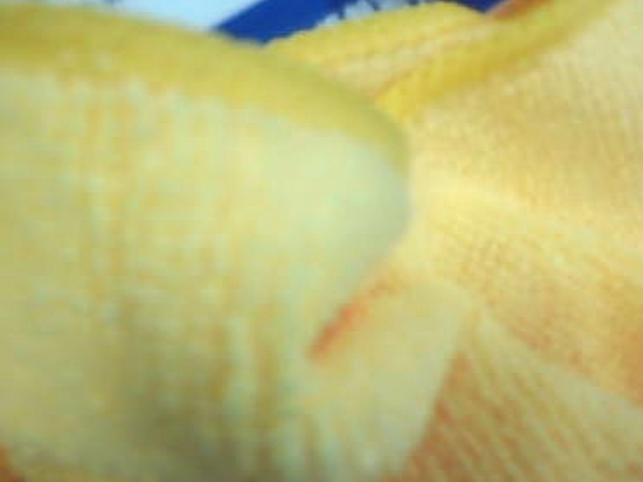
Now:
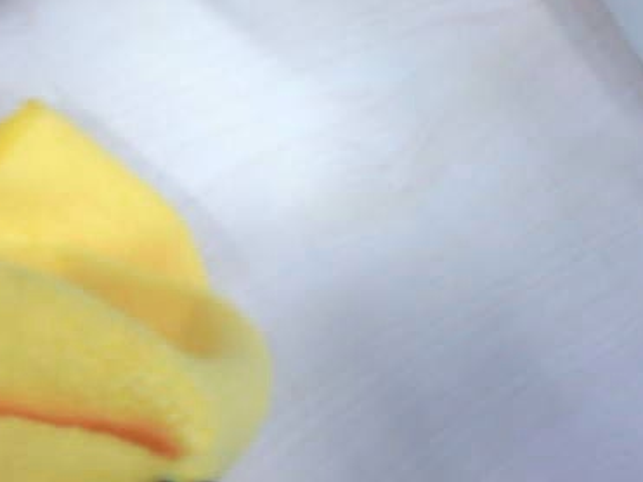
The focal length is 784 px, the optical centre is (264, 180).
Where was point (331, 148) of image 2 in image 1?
out of view
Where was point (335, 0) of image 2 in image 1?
out of view
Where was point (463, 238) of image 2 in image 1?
out of view
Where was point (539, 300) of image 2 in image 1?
out of view
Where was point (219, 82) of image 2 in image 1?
out of view
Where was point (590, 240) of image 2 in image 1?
out of view
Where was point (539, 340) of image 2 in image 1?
out of view
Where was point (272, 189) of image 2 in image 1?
out of view
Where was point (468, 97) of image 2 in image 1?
out of view
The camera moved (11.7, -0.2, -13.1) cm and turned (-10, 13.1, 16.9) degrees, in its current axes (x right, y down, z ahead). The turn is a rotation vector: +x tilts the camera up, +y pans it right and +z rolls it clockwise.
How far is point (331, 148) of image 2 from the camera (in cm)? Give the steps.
Match in image 1: out of view, so can't triangulate
Depth: about 29.2 cm
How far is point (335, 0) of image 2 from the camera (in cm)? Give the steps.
Match in image 1: out of view, so can't triangulate
Depth: about 30.9 cm
